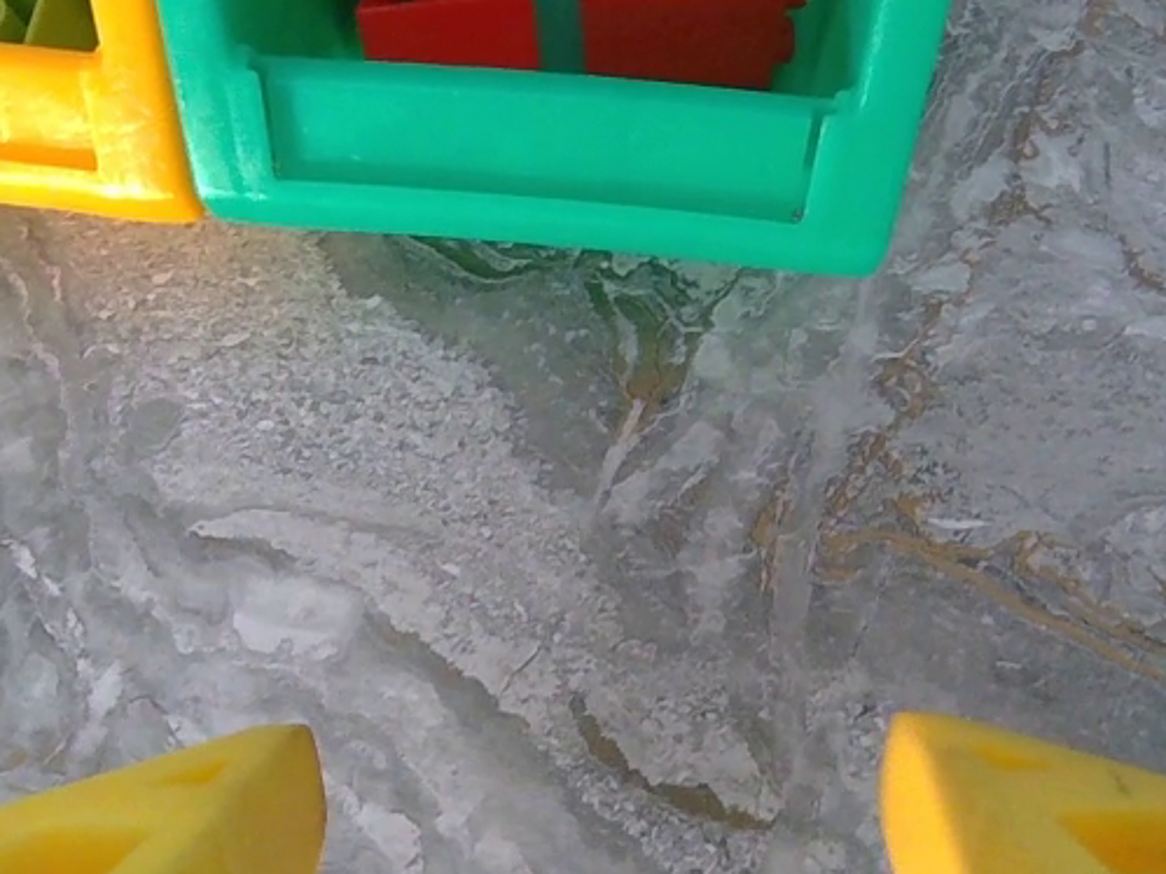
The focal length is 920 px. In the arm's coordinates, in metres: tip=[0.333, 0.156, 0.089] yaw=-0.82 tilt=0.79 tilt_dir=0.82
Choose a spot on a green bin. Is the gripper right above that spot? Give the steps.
Green bin: pixel (545, 148)
Going straight down, the gripper lands at: (629, 756)
Offset right in the picture ≈ -0.009 m
Offset up in the picture ≈ 0.094 m
Picture right, in the arm's axes = (cos(yaw), sin(yaw)) = (cos(-0.82), sin(-0.82)) = (0.682, -0.731)
Picture up, in the arm's axes = (-sin(yaw), cos(yaw)) = (0.731, 0.682)
Move = offset right × picture right + offset up × picture up = -0.009 × (0.682, -0.731) + 0.094 × (0.731, 0.682) = (0.063, 0.071) m
Target = tip + move = (0.333, 0.156) + (0.063, 0.071) = (0.396, 0.227) m
Distance to move = √(0.063² + 0.071²) = 0.095 m
Lined up (within 0.02 m)? 0.095 ≥ 0.02, so no
